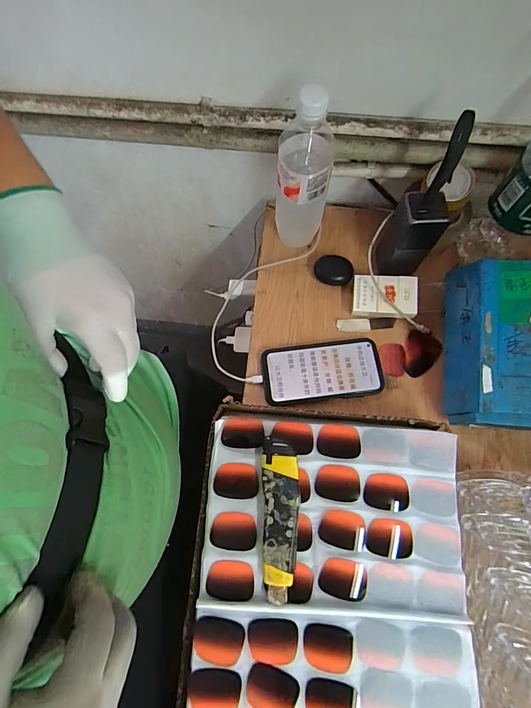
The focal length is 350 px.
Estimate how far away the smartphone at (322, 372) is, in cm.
49.9
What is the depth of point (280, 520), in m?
0.360
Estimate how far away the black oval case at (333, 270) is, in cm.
54.7
